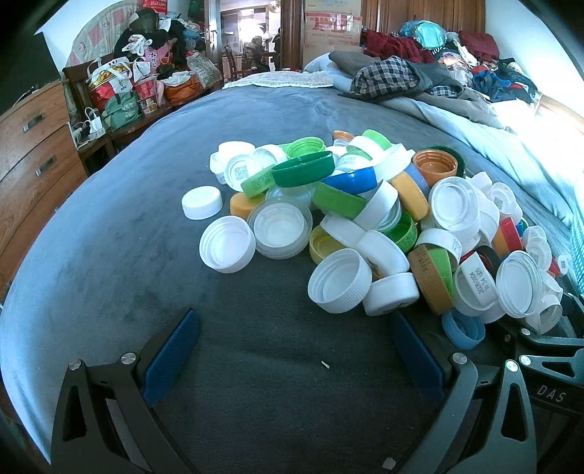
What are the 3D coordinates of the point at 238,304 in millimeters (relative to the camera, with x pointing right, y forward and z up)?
(-29, 112, -30)

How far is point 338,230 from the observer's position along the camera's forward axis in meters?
0.112

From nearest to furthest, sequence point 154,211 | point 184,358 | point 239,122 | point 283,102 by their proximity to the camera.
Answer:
1. point 184,358
2. point 154,211
3. point 239,122
4. point 283,102

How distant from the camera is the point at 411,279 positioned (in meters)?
0.093

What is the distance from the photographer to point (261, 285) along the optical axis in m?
0.121

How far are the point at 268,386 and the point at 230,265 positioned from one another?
0.064 m

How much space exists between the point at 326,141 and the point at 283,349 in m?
0.265

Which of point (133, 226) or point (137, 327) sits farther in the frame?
point (133, 226)

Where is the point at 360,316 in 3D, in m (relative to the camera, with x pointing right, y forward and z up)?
(0.035, 0.108, -0.036)

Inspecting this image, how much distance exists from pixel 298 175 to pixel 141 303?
0.377 ft

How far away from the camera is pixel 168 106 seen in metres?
0.982

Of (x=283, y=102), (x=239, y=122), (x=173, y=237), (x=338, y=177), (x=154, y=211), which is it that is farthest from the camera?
(x=283, y=102)

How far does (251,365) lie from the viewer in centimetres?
9.0

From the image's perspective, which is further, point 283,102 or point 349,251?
point 283,102

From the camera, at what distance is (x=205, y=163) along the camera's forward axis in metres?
0.223

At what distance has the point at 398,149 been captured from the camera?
121 mm

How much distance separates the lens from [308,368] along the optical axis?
0.090 meters

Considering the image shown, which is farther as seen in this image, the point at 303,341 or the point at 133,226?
the point at 133,226

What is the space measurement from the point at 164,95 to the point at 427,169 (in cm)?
152.0

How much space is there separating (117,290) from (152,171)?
16.2cm

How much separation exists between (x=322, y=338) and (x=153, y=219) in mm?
153

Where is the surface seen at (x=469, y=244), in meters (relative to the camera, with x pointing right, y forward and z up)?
(0.108, 0.106, 0.001)

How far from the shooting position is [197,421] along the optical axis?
68mm
